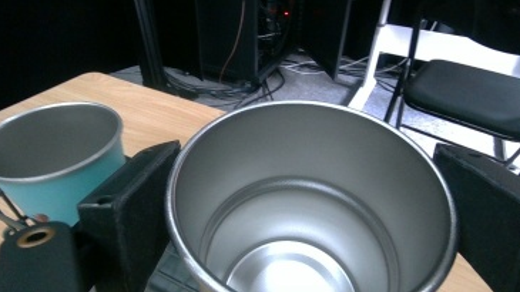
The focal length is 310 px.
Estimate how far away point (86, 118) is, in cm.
24.1
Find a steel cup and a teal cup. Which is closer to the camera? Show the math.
Steel cup: pixel (307, 210), depth: about 13.0 cm
Teal cup: pixel (49, 160), depth: about 24.0 cm
Comparison: 13.0 < 24.0
Answer: steel cup
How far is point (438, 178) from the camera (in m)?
0.08
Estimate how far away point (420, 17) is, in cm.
83.2
